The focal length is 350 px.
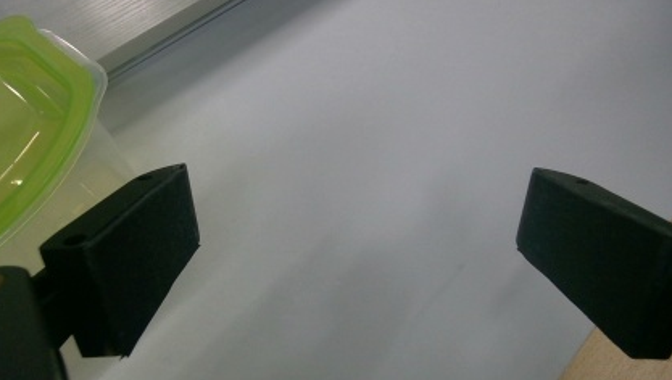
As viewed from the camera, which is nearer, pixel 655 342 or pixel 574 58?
pixel 655 342

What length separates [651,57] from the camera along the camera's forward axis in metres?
0.180

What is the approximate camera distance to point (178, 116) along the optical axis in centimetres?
18.3

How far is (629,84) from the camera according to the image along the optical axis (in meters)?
0.173

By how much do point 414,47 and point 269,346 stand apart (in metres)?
0.169

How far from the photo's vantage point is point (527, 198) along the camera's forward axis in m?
0.094

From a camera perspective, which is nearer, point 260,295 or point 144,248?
point 144,248

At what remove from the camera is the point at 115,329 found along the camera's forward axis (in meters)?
0.062

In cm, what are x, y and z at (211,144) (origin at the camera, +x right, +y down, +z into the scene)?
(-6.2, -2.3, 17.3)

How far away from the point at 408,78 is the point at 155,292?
15.8 cm

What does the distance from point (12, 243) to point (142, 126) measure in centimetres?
7.7

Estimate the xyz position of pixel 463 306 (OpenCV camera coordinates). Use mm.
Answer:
(47, 43, 129)

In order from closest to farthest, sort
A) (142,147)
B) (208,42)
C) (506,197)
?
(506,197)
(142,147)
(208,42)

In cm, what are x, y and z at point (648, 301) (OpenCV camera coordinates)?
(5.7, 2.0, 6.4)

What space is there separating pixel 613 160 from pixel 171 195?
0.177m

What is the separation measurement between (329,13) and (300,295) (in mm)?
171

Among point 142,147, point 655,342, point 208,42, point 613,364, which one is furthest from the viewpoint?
point 208,42

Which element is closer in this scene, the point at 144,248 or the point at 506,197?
the point at 144,248

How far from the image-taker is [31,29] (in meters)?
0.127

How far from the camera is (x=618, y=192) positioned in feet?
0.480

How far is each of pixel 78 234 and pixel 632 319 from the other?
103 mm

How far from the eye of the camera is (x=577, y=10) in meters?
0.200

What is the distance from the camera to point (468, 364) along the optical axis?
119 mm
